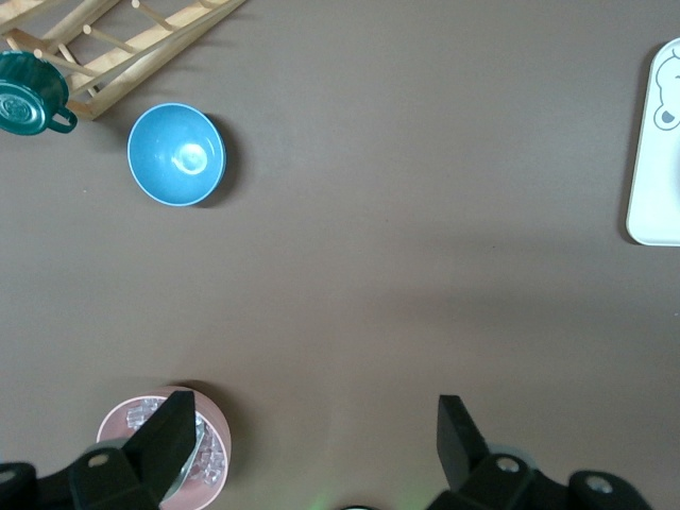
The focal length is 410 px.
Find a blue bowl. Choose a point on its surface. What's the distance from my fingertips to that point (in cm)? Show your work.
Where the fingertips would meet: at (317, 415), depth ≈ 16.4 cm
Blue bowl: at (175, 146), depth ≈ 58.0 cm
Forward = object depth - fingertip depth = 58.0 - 16.4 = 41.6 cm
Right of the fingertips ≈ -22.7 cm
Down from the fingertips ≈ -22.3 cm
Distance = √(forward² + right² + down²) = √(41.6² + (-22.7)² + (-22.3)²) = 52.4 cm
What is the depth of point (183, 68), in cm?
57.9
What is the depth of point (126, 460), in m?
0.11
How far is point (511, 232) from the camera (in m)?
0.59
